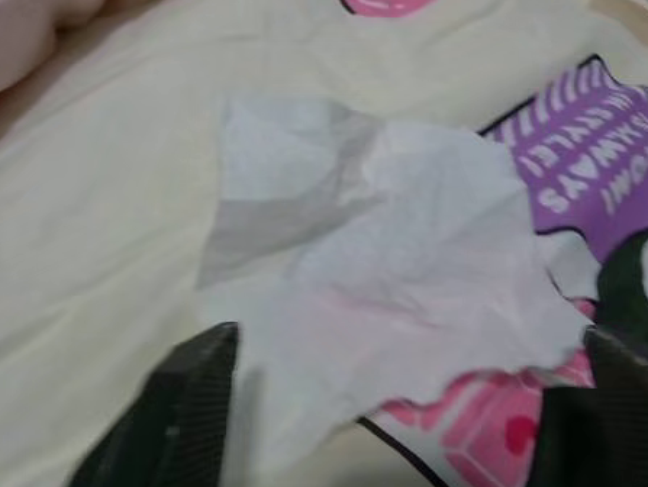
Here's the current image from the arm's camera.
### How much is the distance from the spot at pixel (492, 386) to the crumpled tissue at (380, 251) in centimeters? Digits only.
4.6

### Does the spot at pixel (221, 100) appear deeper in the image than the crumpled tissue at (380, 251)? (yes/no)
Yes

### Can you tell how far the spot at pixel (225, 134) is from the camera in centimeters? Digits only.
14.9

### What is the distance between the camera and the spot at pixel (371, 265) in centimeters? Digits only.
15.5

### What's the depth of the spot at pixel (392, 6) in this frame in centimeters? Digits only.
24.0

